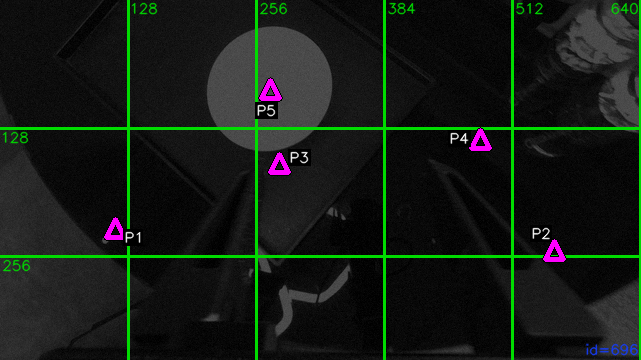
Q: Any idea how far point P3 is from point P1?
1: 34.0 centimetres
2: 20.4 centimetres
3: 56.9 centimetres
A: 2: 20.4 centimetres
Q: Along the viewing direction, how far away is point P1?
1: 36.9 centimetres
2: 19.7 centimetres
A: 1: 36.9 centimetres
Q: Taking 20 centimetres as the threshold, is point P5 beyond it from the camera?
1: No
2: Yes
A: 2: Yes
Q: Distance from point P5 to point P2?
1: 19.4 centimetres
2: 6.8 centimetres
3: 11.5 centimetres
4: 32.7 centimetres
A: 4: 32.7 centimetres
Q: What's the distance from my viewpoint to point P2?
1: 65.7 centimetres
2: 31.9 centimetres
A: 2: 31.9 centimetres
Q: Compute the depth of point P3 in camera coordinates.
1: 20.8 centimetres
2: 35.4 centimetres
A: 2: 35.4 centimetres
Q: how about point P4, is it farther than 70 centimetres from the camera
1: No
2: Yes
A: 1: No
